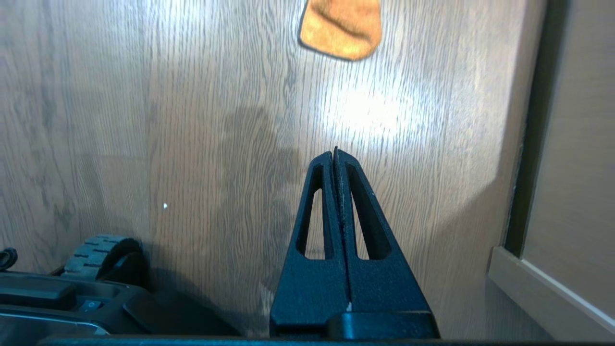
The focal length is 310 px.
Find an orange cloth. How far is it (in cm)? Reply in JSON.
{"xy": [340, 25], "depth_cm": 47.8}
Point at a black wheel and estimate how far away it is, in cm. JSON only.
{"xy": [94, 258], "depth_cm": 44.9}
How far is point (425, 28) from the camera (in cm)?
49.0
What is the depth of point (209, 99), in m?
0.514
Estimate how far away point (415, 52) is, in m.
0.496
